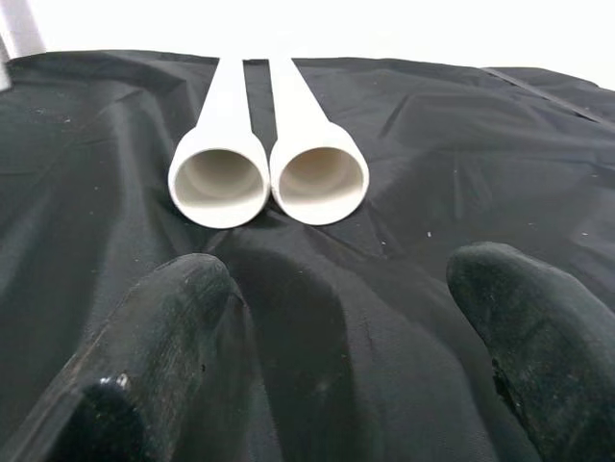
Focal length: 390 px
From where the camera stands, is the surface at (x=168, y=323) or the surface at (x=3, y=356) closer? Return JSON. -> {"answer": "surface at (x=168, y=323)"}
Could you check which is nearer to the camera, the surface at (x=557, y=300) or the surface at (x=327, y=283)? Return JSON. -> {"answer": "surface at (x=557, y=300)"}
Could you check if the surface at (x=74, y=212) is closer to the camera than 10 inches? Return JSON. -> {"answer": true}
